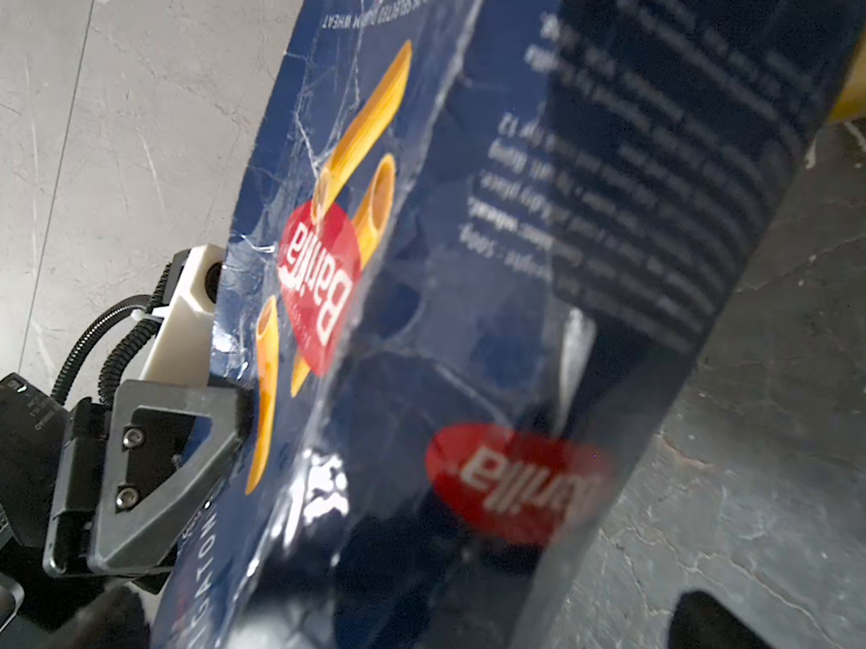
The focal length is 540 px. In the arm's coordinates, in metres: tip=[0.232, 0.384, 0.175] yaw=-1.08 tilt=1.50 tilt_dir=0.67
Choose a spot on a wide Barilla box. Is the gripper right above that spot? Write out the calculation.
Wide Barilla box: pixel (590, 6)
Going straight down, the gripper lands at: (404, 610)
Gap right in the image ≈ 0.087 m
Gap up in the image ≈ 0.032 m
Image right, in the arm's axes = (cos(yaw), sin(yaw)) = (cos(-1.08), sin(-1.08)) = (0.471, -0.882)
Image up, in the arm's axes = (-sin(yaw), cos(yaw)) = (0.882, 0.471)
Move = gap right × image right + gap up × image up = 0.087 × (0.471, -0.882) + 0.032 × (0.882, 0.471) = (0.069, -0.062) m
Goal = tip + move = (0.232, 0.384) + (0.069, -0.062) = (0.301, 0.322) m
Distance to move = √(0.069² + (-0.062)²) = 0.093 m
Lined up (within 0.02 m)? 0.093 ≥ 0.02, so no
